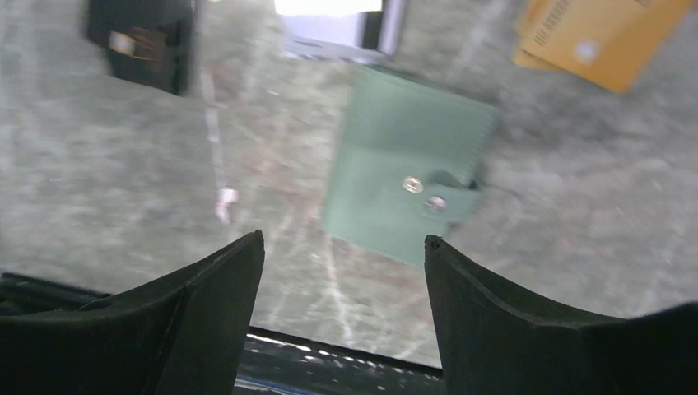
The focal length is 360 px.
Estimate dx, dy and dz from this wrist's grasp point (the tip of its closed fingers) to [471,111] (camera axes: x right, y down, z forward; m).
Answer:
(0.065, -0.062, 0.033)

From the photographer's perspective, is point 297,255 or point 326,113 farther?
point 297,255

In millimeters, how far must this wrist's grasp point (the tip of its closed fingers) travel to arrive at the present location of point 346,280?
126

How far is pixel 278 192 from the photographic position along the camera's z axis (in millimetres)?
246

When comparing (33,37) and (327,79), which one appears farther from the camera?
(33,37)

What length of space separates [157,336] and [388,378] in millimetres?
274

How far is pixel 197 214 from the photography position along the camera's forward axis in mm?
270

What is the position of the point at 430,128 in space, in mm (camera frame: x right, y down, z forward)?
(40, -35, 187)

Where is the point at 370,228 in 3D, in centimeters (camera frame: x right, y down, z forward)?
(0.9, 2.0, 21.7)

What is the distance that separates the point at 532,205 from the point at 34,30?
33.4 centimetres

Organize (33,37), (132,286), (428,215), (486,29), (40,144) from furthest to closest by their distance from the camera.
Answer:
(132,286) > (40,144) > (33,37) > (428,215) > (486,29)

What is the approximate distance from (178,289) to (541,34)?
18.4 cm

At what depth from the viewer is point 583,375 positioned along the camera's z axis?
50 mm

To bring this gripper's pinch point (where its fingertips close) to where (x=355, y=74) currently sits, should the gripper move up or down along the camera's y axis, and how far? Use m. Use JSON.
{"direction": "up", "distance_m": 0.087}

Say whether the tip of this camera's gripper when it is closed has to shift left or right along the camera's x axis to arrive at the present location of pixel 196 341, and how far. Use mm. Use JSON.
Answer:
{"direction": "left", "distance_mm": 34}

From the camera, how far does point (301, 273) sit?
0.27 m

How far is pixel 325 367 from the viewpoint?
0.32m

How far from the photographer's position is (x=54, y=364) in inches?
1.99

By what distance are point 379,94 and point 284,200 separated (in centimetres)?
10.2

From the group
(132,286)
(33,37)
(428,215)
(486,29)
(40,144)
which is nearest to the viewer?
(486,29)

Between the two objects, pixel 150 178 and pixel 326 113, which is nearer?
pixel 326 113

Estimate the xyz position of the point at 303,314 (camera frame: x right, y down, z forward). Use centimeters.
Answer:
(-4.3, 9.8, 29.3)

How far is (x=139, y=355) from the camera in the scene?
0.07 metres

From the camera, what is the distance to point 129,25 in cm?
20.7

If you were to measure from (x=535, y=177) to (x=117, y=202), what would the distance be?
0.30 m

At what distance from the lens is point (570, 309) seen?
0.07 meters

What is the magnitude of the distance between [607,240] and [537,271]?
4.4cm
